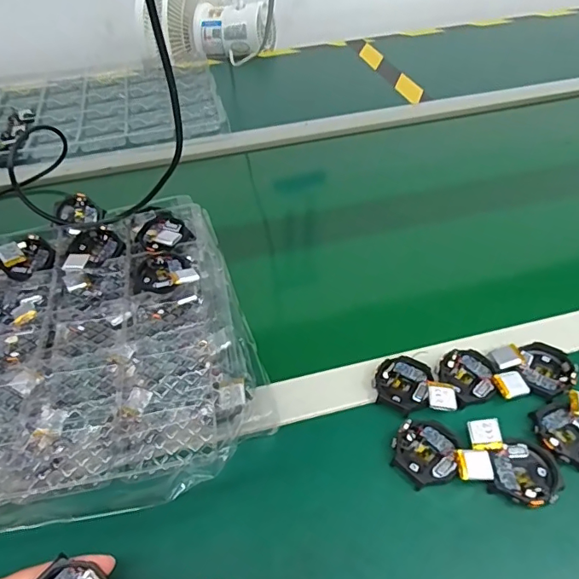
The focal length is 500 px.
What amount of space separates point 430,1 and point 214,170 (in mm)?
1875

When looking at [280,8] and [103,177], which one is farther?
[280,8]

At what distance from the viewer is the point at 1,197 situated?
0.643 meters

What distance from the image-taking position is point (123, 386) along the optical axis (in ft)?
1.253

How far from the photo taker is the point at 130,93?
0.838 meters

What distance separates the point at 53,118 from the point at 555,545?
2.770 ft

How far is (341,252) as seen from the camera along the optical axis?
2.942 feet

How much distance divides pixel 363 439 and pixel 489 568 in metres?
0.116

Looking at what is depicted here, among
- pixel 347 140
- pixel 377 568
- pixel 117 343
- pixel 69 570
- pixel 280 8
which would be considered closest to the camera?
pixel 69 570

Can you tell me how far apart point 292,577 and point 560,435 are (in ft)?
0.754

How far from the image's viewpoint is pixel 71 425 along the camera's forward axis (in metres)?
0.359

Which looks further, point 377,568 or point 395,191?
point 395,191

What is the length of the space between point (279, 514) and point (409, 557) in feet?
0.301

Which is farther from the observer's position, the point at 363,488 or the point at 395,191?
the point at 395,191

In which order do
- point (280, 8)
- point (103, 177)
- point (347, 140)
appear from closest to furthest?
point (103, 177) < point (347, 140) < point (280, 8)

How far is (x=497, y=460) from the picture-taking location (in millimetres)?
372

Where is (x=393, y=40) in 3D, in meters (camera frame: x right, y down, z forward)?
(0.213, -0.513, 1.048)

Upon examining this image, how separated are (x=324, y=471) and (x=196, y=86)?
704 millimetres

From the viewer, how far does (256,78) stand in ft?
3.181

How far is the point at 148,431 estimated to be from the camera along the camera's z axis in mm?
338

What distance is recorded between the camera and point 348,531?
1.118ft

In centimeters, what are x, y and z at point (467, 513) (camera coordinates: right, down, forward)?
(12.6, 15.9, 35.3)

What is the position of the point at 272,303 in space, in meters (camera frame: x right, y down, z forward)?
(-0.030, 0.024, 0.845)
